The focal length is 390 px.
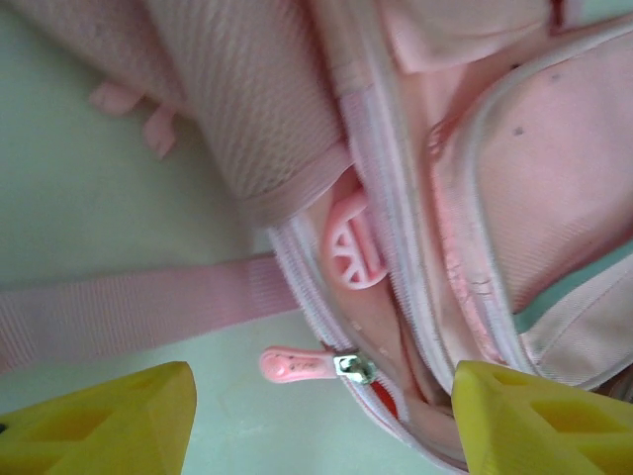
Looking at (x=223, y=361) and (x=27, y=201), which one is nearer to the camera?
(x=27, y=201)

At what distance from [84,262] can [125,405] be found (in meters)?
0.07

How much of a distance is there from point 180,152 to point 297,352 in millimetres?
87

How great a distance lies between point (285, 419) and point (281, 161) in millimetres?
121

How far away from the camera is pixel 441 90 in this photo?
0.15 m

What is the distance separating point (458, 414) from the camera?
0.09 meters

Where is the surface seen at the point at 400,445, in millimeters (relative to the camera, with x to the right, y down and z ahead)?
(48, 120, 222)

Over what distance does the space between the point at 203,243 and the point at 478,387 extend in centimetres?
10.7

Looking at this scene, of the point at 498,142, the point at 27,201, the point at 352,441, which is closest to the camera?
the point at 27,201

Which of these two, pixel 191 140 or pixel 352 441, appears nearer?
pixel 191 140

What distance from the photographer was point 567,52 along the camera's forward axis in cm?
17.3

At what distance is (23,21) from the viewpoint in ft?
0.37

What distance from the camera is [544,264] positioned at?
0.559 feet

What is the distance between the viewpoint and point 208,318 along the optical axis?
0.15 m

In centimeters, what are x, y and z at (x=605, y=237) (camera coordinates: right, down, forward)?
(14.6, 0.0, 19.5)

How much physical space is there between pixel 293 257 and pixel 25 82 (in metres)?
0.10

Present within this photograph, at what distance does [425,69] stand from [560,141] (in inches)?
3.08

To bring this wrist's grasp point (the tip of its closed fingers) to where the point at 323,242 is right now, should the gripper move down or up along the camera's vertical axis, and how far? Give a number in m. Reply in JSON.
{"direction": "up", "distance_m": 0.033}

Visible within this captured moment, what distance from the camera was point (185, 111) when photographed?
132 mm

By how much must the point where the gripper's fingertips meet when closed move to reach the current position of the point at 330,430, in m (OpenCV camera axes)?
(0.005, 0.061, 0.097)

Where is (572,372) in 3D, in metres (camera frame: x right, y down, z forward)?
(0.117, 0.062, 0.177)

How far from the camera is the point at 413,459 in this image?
9.04 inches

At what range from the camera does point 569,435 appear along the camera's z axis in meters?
0.06

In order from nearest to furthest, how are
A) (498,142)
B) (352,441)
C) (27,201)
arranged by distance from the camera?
(27,201)
(498,142)
(352,441)

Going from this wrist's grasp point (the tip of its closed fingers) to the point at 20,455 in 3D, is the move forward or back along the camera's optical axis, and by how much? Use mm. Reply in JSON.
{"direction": "back", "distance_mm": 34}

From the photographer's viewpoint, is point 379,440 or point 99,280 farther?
point 379,440

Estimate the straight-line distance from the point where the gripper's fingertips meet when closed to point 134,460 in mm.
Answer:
43
